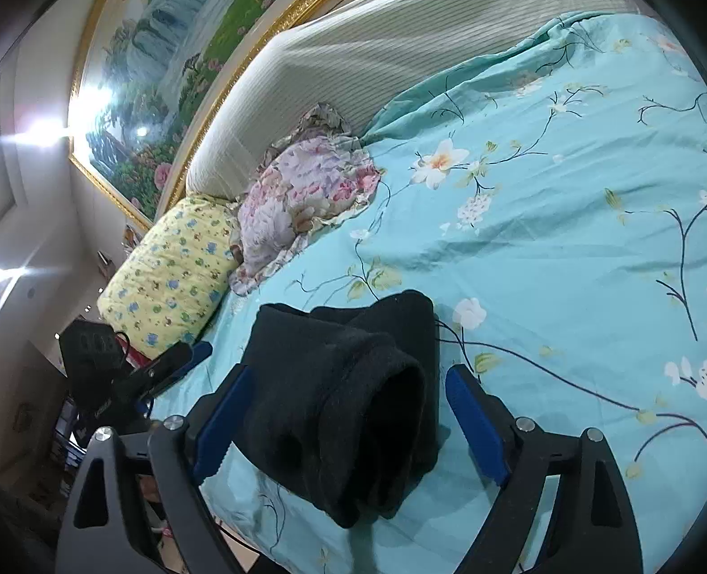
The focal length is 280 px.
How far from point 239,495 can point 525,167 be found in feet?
1.551

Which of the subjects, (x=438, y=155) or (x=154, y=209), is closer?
(x=438, y=155)

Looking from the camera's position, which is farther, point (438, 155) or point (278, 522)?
point (438, 155)

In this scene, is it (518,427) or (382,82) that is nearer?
(518,427)

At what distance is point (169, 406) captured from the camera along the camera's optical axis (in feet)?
1.707

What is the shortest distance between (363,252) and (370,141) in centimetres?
30.8

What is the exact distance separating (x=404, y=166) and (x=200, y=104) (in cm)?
84.1

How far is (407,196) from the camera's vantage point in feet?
1.278

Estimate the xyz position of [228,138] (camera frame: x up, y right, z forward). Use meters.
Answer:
(0.398, -0.331, 0.604)

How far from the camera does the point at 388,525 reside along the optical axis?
0.395 ft

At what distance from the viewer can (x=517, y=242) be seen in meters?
0.188

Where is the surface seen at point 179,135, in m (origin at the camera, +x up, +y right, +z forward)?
(0.627, -0.710, 0.836)

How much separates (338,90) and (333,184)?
22.1 centimetres

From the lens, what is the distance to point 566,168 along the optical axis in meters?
0.175

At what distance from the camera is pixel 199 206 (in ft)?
2.469

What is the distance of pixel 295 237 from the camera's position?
0.589 m

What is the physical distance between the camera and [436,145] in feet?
1.312

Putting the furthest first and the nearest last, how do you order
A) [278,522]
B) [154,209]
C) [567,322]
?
[154,209]
[278,522]
[567,322]

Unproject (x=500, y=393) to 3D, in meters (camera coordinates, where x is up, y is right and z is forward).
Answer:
(-0.060, 0.084, 0.133)

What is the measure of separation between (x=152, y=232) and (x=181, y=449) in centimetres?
93.4

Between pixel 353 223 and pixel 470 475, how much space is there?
0.402 m

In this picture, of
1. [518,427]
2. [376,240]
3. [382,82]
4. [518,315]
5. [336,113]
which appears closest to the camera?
[518,427]

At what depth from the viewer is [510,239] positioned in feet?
0.638
